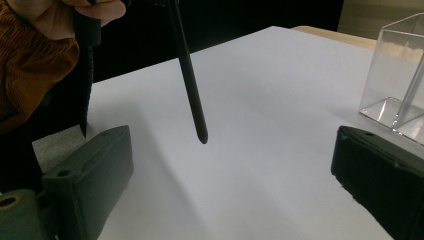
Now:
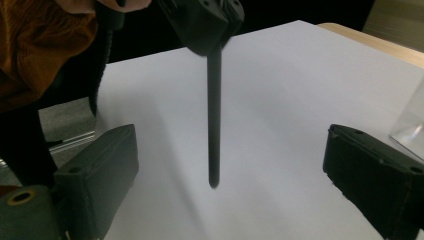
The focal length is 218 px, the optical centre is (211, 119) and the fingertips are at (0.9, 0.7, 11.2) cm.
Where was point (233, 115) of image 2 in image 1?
[218, 113]
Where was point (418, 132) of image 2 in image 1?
[385, 107]
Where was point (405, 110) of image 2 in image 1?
[366, 87]
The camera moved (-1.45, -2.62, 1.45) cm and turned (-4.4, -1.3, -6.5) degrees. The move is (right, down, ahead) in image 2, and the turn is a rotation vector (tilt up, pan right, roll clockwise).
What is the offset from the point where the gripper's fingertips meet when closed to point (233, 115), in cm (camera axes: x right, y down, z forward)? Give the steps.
Match in image 1: (218, 113)
Lens distortion: small
Without the rotation = (218, 113) rotated by (4.4, 1.3, 6.5) degrees = (225, 97)
Disparity in y = 97 - 115 = -18 px
Pixels from centre = 97 - 119 = -22 px
Depth = (focal length × move down - pixels from centre × move ahead) / disparity = (218 × (-2.62) - (-22) × 1.45) / (-18) = (-571.16 - (-31.9)) / (-18) = -539.26 / (-18) = 30.0 cm
Right of the camera = (x - centre x) × depth / focal length = (233 - 211) × 30.0 / 218 = 3.0 cm
Down from the camera = (y - centre y) × depth / focal length = (115 - 119) × 30.0 / 218 = -0.6 cm
From the fingertips = (right, down, depth) - fingertips = (3.0, -0.6, 30.0) - (0.9, 0.7, 11.2) = (2.1, -1.3, 18.8) cm
Would closing now pinch that exact spot? no
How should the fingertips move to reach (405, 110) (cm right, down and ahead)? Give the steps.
Match in image 1: (366, 87)
Lens distortion: small
Without the rotation = (366, 87) rotated by (4.4, 1.3, 6.5) degrees = (379, 88)
Disparity in x = 379 - 405 = -26 px
Pixels from centre = 379 - 211 = 168 px
Depth = (focal length × move right - pixels from centre × move ahead) / disparity = (218 × (-1.45) - 168 × 1.45) / (-26) = (-316.1 - 243.6) / (-26) = -559.7 / (-26) = 21.5 cm
Right of the camera ≈ 19.3 cm
Down from the camera ≈ -0.9 cm
From the fingertips = (right, down, depth) - fingertips = (19.3, -0.9, 21.5) - (0.9, 0.7, 11.2) = (18.4, -1.6, 10.3) cm
Would closing now pinch that exact spot? no
